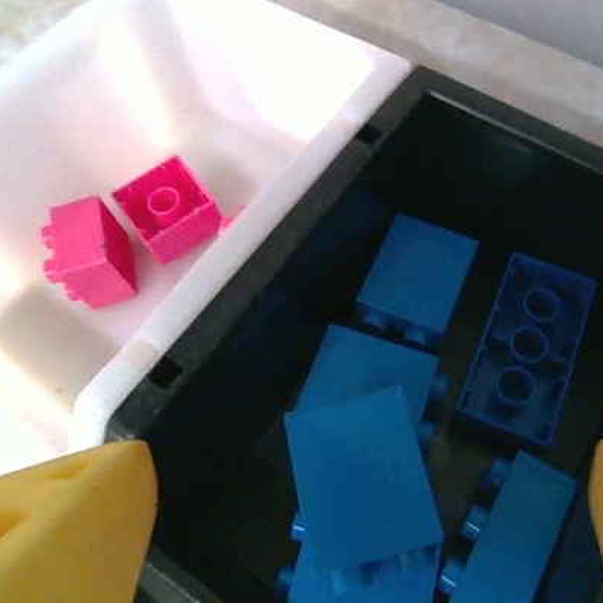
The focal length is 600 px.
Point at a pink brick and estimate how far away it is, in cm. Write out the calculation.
Pixel: (92, 263)
Endpoints: (71, 203), (102, 307)
Size in the image = √((102 - 71)² + (307 - 203)²) = 109 px
True size ≈ 4.3 cm
Distance from the camera = focal length × true size / size in the image = 600 × 4.3 / 109 = 23.7 cm
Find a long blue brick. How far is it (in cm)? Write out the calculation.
Pixel: (519, 531)
Endpoints: (469, 518), (548, 556)
Size in the image = √((548 - 469)² + (556 - 518)²) = 88 px
True size ≈ 2.3 cm
Distance from the camera = focal length × true size / size in the image = 600 × 2.3 / 88 = 15.7 cm
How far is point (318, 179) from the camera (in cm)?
17.5
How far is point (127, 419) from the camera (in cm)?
14.1
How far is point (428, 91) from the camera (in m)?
0.189
